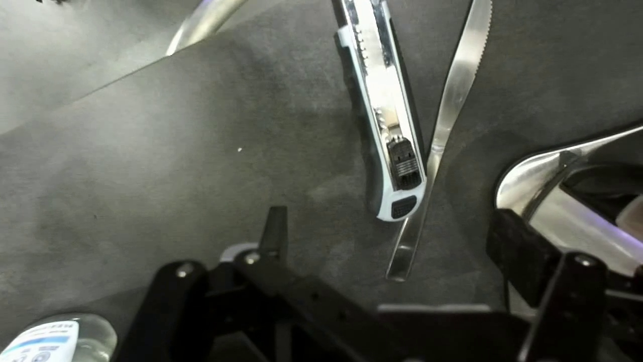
Input: Where in the image can you see the box cutter?
Output: (382, 95)
Input: What depth does the camera see the spot at (486, 216) at? A rough figure will do.
Output: I'd estimate 295 mm.
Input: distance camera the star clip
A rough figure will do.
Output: I can't see the star clip here.
Input: Find a silver knife and give the pixel.
Output: (459, 83)
